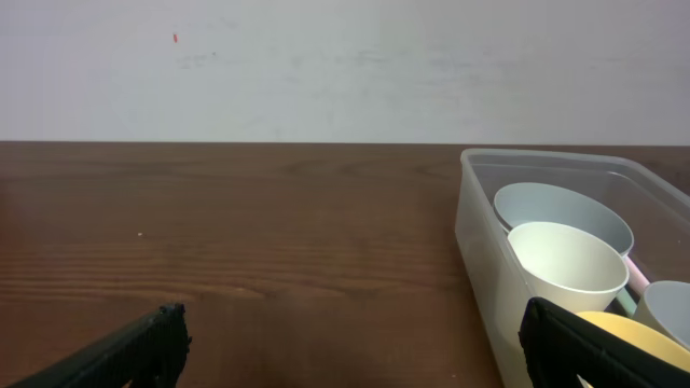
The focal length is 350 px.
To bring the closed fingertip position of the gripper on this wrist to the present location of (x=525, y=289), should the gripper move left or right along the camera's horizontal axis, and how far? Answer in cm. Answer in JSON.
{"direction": "right", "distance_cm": 11.2}

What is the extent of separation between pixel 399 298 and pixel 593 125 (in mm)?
545

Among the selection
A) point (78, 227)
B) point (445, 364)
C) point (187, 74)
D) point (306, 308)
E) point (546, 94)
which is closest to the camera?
point (445, 364)

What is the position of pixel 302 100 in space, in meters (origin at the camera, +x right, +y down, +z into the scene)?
(-0.075, -0.154, 0.573)

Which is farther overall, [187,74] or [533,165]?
[187,74]

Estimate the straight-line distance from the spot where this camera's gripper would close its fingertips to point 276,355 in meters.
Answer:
0.203

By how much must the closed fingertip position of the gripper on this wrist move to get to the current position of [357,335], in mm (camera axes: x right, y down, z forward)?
(9, 82, 191)

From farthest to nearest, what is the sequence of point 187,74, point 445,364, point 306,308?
point 187,74, point 306,308, point 445,364

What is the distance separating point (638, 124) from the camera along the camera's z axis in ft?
2.073

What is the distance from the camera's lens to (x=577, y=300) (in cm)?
22.4

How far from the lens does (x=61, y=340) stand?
270 millimetres

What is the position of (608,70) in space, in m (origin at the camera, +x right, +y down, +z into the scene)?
(0.435, -0.208, 0.578)

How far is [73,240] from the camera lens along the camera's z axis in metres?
0.369

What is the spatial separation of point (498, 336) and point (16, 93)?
0.739 metres

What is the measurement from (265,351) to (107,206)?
299 mm

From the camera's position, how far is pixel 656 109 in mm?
620

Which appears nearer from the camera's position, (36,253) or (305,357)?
(305,357)

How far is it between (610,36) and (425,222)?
450 mm

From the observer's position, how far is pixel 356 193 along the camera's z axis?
479 mm

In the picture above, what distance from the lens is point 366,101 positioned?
0.581 m

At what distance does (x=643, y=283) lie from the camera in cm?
30.8

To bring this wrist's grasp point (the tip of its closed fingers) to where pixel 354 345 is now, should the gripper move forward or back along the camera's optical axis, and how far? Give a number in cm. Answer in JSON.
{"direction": "forward", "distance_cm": 18.4}

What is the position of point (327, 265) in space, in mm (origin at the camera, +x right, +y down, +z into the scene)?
(-21, 72, 356)

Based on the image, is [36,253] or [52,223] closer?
[36,253]

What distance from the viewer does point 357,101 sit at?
1.902 ft

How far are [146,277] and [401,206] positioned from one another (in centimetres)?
29.6

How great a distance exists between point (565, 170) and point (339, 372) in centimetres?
30.5
